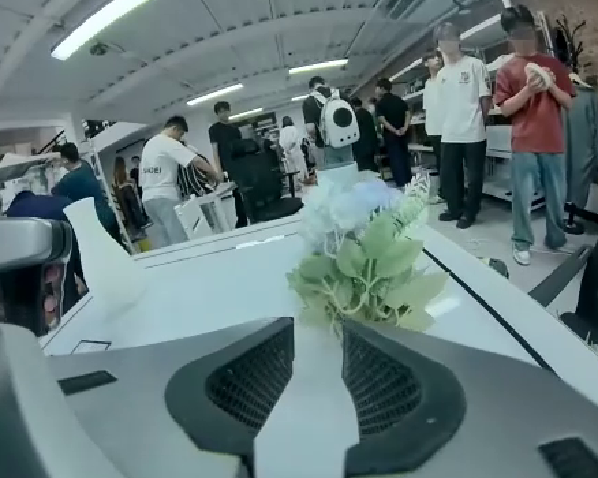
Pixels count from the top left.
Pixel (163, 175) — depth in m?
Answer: About 1.61 meters.
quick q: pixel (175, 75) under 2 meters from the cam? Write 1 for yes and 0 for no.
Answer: 0
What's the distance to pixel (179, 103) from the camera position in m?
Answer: About 3.83 meters.
